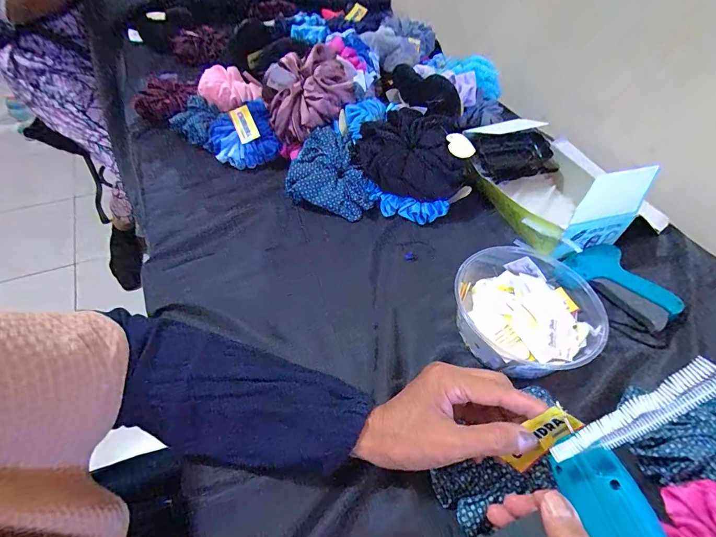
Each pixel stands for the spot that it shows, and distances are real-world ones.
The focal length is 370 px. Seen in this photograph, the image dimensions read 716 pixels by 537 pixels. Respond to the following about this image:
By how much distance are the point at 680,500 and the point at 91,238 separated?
1.65 metres

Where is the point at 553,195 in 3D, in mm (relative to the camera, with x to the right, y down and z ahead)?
(291, -108, 545)

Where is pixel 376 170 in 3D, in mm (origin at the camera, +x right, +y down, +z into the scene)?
(25, -134, 498)

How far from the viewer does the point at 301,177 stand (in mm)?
504

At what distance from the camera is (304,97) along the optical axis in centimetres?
53.5

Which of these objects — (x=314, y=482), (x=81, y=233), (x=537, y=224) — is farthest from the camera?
(x=81, y=233)

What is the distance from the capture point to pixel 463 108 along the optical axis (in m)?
0.64

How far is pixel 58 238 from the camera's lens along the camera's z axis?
1484 mm

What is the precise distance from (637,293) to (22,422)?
570 mm

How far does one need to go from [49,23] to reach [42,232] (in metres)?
0.87

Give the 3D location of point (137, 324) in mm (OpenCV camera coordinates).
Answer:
(-188, 48, 312)

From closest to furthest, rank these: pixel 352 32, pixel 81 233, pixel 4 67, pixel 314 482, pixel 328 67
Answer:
pixel 314 482
pixel 328 67
pixel 352 32
pixel 4 67
pixel 81 233

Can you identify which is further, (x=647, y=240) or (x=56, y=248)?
(x=56, y=248)

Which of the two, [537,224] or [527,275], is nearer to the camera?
[527,275]

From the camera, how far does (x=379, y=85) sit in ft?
2.34

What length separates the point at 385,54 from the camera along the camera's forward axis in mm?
676

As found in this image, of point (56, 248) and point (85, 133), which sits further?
point (56, 248)

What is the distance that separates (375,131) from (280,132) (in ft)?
0.49

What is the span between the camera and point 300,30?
0.70 meters

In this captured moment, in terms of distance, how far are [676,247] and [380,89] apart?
55.5cm

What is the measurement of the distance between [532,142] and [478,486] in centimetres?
47.7

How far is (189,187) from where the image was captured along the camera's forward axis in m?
0.54

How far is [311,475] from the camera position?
29.6cm
